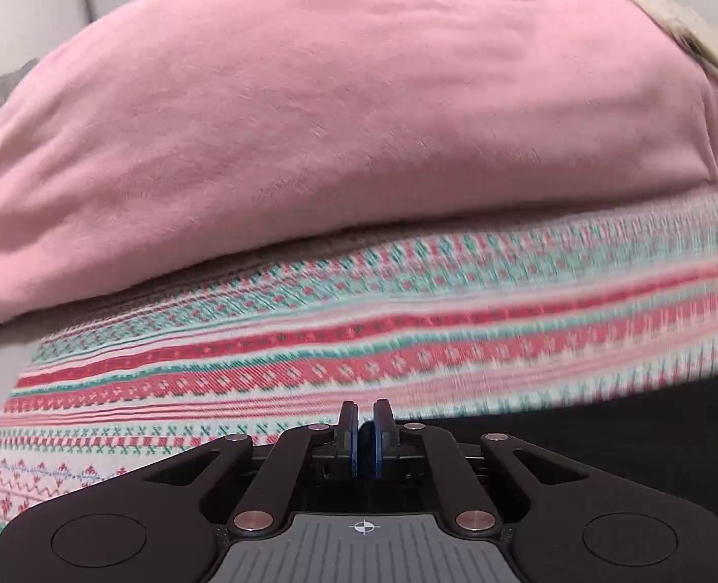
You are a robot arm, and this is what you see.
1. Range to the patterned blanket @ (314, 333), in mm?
Around 208 millimeters
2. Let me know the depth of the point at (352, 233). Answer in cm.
Around 28.0 centimeters
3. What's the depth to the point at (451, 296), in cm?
Around 21.2 centimeters
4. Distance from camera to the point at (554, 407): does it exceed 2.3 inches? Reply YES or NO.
YES
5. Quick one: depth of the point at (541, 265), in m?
Around 0.219 meters
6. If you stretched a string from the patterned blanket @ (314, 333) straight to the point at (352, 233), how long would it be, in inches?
Around 3.9 inches
